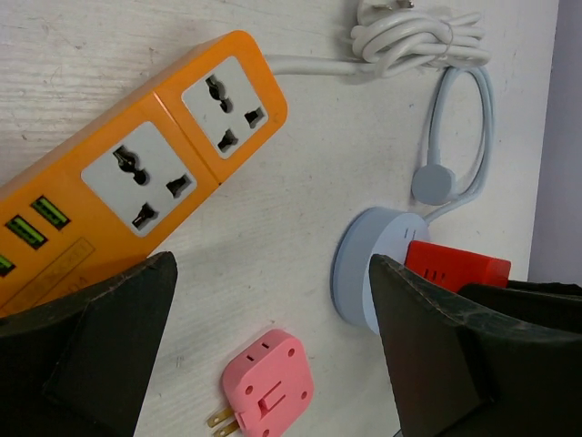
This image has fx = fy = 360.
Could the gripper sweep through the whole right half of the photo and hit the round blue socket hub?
yes
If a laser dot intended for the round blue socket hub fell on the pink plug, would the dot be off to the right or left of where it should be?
left
